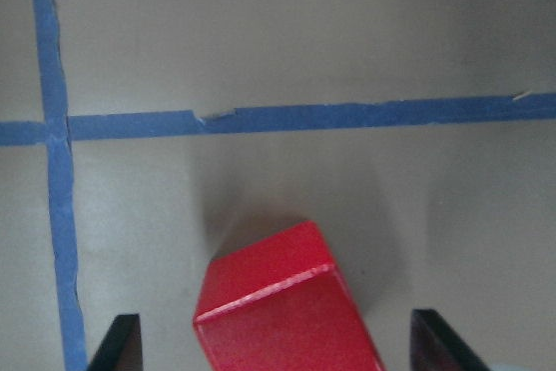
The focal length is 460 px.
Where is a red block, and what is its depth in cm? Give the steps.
Location: (279, 328)
Edges: (213, 368), (354, 304)
Apparent span = √((354 − 213)² + (368 − 304)²) = 155 px
Real span ≈ 4.9 cm
Depth = focal length × real span ÷ apparent span = 460 × 4.9 ÷ 155 = 14.5 cm
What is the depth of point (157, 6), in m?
0.178
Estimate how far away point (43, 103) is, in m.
0.184
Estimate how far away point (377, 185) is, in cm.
18.4
